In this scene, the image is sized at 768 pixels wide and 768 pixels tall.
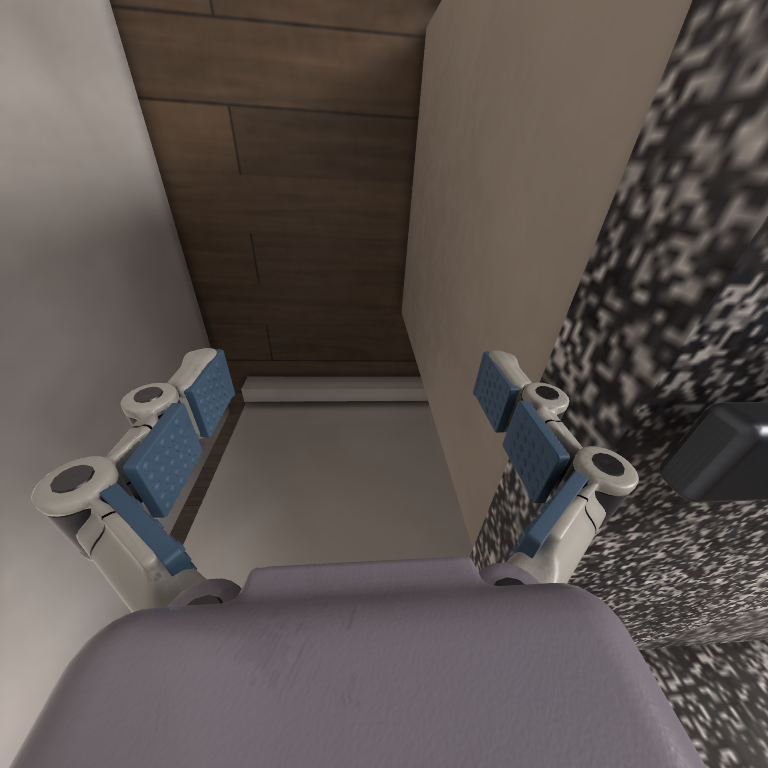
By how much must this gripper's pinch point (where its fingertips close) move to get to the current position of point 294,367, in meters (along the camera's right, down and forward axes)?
(-0.318, -0.055, 1.039)

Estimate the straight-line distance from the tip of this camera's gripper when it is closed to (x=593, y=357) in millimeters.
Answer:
125

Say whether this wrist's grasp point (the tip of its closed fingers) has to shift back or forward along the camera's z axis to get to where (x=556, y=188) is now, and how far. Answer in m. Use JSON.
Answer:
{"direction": "forward", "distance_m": 0.107}

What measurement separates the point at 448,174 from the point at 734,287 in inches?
20.65

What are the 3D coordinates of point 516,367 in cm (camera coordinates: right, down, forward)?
(5.3, -0.7, 12.8)

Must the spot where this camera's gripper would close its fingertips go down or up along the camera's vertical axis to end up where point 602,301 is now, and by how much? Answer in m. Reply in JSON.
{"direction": "up", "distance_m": 0.036}

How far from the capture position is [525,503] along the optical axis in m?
0.235

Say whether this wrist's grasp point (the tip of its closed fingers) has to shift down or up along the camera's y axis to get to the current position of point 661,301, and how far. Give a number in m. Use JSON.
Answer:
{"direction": "up", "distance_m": 0.028}

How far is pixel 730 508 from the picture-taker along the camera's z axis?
0.195m

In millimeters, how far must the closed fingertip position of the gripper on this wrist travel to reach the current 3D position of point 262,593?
98

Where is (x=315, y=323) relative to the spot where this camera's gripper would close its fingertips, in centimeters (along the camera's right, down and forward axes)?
(-22.1, -19.9, 94.7)

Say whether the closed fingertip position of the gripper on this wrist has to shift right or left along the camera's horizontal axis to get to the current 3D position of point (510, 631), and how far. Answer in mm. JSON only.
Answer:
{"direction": "right", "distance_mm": 28}

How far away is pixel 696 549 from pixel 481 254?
0.337 m

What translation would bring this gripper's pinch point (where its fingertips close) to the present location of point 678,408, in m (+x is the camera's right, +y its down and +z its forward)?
(0.142, 0.016, 0.003)

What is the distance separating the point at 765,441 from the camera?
0.336 ft

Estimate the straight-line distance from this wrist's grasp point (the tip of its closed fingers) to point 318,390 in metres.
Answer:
1.034

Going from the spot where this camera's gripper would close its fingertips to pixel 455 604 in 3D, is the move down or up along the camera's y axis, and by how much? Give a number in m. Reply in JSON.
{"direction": "down", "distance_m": 0.037}

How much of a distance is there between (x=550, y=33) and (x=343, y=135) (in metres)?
0.689

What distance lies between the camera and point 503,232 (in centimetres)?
33.5

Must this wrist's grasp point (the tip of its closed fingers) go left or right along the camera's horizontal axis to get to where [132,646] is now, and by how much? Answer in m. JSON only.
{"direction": "left", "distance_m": 0.020}
